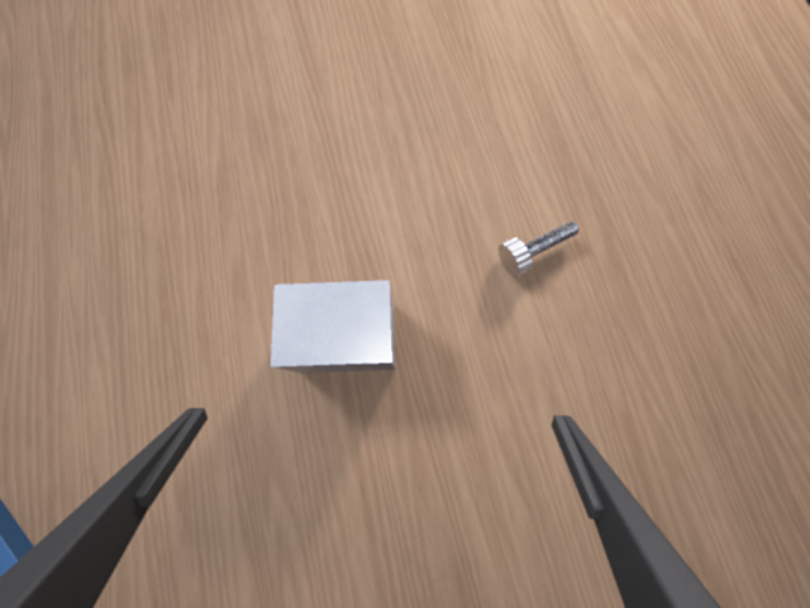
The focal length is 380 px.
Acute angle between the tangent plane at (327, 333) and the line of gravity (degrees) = 90
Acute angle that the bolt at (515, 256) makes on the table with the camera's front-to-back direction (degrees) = 66
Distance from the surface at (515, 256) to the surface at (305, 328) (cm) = 10.3
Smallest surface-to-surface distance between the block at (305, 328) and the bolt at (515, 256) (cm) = 6.1
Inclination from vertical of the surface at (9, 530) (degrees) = 0
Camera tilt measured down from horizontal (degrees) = 76
